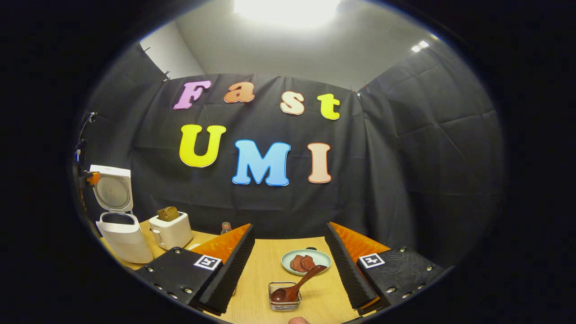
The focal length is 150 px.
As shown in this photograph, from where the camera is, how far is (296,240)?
2.274ft

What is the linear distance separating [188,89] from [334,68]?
2.086 meters

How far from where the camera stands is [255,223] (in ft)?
2.668

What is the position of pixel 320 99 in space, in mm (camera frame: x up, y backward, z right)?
(602, -1051, 252)

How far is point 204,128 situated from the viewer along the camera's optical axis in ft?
2.709

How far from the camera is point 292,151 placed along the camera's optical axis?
3.062 ft

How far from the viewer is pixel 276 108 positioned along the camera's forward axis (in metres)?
0.959

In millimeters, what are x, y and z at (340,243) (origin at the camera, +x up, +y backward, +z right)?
(-75, -99, 43)

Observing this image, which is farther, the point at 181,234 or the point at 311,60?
the point at 311,60

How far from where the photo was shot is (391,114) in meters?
0.776

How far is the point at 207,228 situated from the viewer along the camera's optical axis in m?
0.739

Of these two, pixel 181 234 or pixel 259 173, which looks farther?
pixel 259 173

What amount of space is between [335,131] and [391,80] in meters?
0.724

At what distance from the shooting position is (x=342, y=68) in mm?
1698

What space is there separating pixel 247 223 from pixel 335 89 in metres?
1.420

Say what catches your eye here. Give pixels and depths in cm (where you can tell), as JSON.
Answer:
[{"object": "white rice cooker", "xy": [122, 241]}, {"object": "white toaster", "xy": [170, 231]}, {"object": "wooden table", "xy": [269, 270], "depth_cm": 40.5}, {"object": "small wire chopstick holder", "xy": [285, 299]}, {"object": "wooden spoon", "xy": [300, 282]}]

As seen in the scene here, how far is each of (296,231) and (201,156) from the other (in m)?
0.820

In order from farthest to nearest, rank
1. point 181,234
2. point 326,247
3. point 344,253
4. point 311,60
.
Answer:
point 311,60, point 326,247, point 181,234, point 344,253
